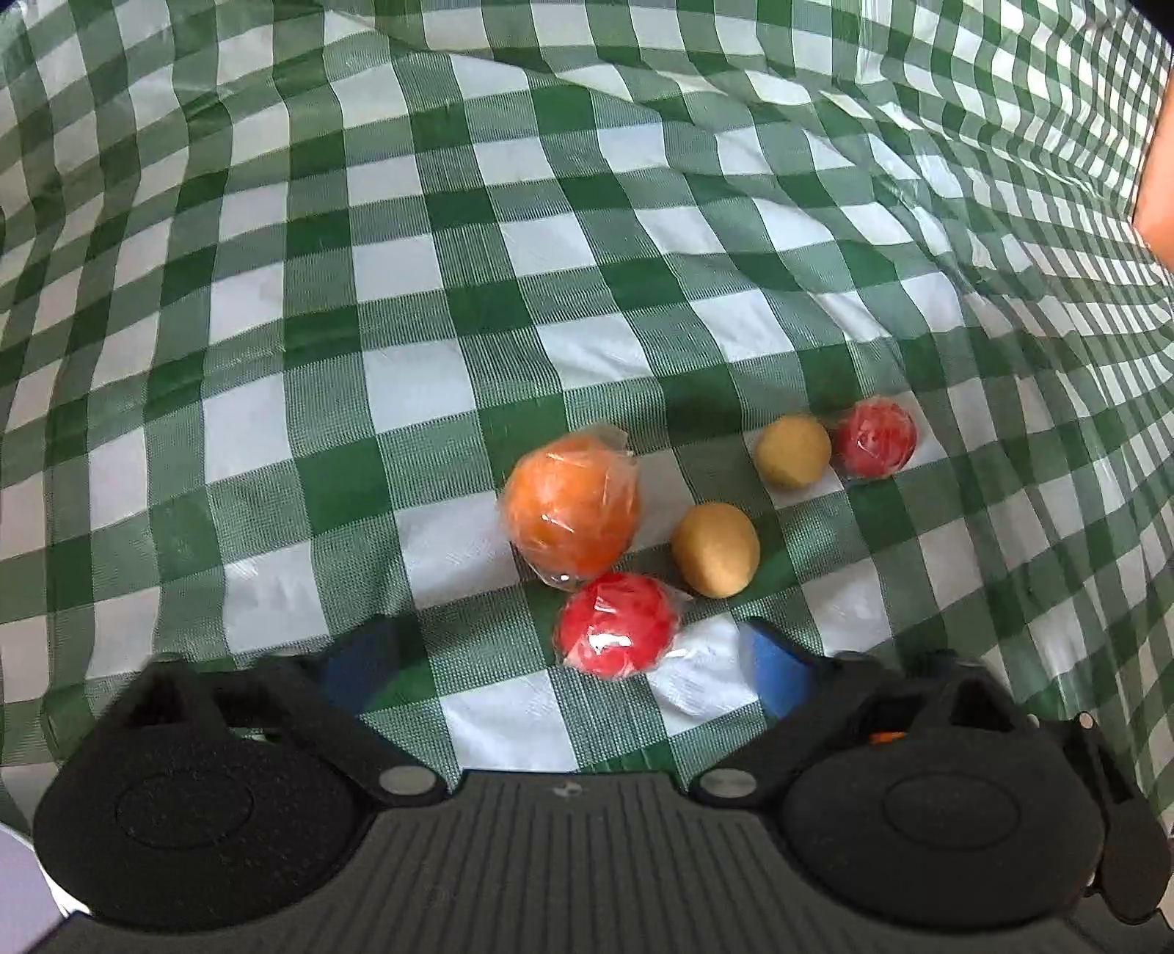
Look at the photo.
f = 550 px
- Getting the wrapped red fruit at pixel (615, 622) to the green checked cloth at pixel (367, 294) means moving it which way on screen, right or left?
- left
- To get the green checked cloth at pixel (367, 294) to the wrapped red fruit at pixel (615, 622), which way does it have to go in the frame: down or up?
- down
- Is the wrapped red fruit at pixel (615, 622) less wide than 5 centimeters? Return a boolean.
- true
